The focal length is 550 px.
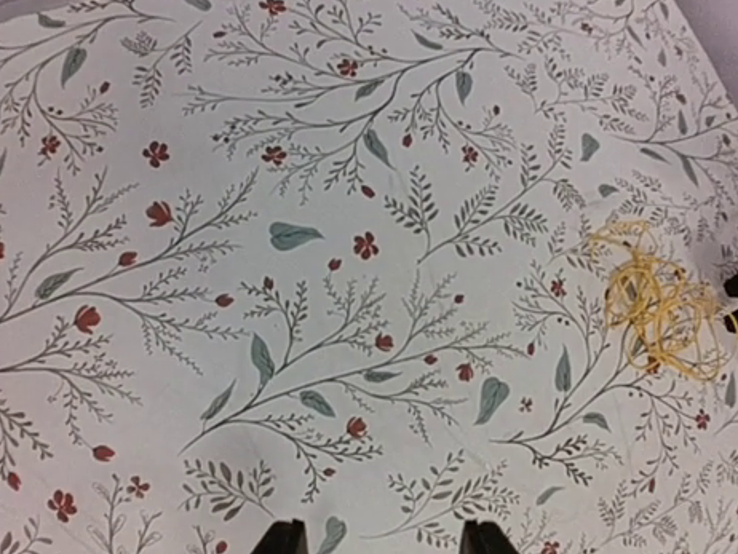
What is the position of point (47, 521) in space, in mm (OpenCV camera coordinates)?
(-176, 134, 242)

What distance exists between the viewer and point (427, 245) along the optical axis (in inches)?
13.73

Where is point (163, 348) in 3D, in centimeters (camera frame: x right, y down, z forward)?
(-11.4, 4.0, 28.7)

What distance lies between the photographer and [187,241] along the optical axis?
0.30 m

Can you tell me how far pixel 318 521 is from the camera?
286 mm

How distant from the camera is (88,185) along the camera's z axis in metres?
0.29

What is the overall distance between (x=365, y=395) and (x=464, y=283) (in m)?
0.10

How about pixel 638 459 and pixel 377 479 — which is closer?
pixel 377 479

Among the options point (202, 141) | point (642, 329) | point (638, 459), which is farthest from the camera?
point (642, 329)

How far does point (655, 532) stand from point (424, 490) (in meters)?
0.20

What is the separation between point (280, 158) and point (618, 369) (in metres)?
0.28

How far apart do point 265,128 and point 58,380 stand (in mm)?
199

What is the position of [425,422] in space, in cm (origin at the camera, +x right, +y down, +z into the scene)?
(3.4, 8.7, 31.8)

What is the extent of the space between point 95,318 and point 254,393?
10.0cm

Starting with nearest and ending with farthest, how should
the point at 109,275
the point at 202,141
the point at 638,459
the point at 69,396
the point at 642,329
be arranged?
1. the point at 69,396
2. the point at 109,275
3. the point at 202,141
4. the point at 638,459
5. the point at 642,329

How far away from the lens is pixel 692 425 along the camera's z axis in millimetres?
379

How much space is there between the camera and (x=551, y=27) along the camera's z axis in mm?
443

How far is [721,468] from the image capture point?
37.9cm

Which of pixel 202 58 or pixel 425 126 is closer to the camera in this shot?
pixel 202 58

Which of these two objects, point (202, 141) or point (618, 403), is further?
point (618, 403)

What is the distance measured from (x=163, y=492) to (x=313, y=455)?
8.7 centimetres

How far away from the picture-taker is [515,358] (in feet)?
1.14

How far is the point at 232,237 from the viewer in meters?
0.31
